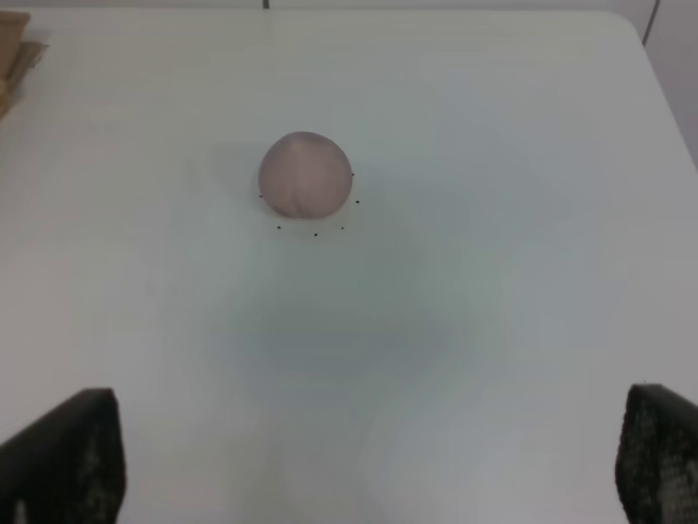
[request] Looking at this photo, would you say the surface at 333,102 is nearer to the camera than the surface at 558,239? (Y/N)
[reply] N
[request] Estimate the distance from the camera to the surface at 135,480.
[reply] Roughly 37.2 cm from the viewpoint.
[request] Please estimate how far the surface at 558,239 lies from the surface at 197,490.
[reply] Roughly 30.6 cm.
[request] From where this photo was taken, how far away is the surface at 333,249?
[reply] Somewhere near 48.6 cm.
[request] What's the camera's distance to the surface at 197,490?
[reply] Maybe 36.9 cm.
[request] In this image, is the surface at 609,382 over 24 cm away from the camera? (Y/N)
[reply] Y
